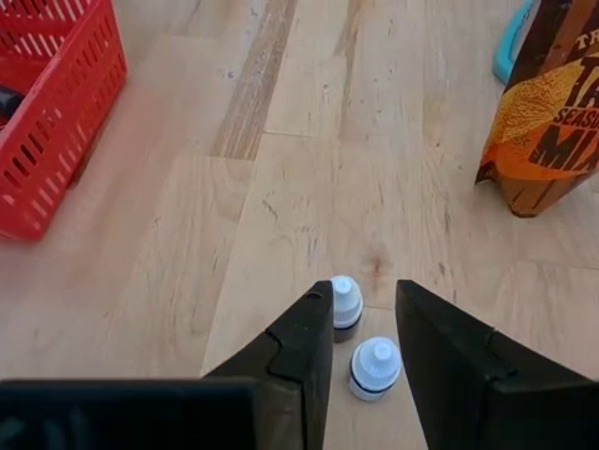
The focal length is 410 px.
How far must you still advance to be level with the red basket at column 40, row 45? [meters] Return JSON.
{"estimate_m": 0.181}
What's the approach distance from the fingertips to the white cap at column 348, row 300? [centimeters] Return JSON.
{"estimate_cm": 3.4}
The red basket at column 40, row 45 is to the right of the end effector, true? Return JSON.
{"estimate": false}
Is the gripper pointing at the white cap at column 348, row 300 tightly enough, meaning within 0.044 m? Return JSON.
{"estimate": true}
